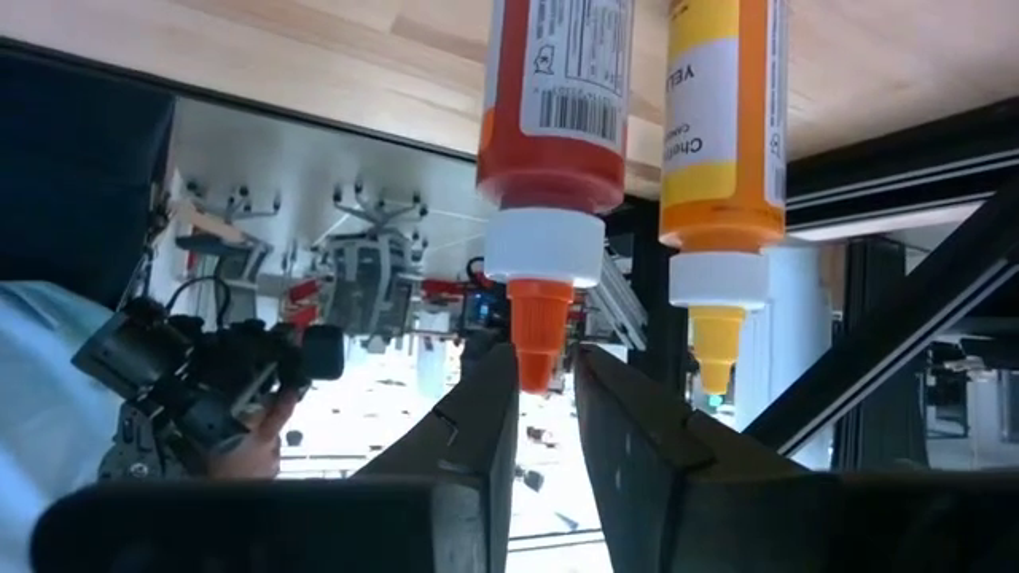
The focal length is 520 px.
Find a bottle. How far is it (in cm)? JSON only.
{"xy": [558, 74], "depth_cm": 11.2}
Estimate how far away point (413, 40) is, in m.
0.20
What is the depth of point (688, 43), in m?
0.15
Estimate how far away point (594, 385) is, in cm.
9.2
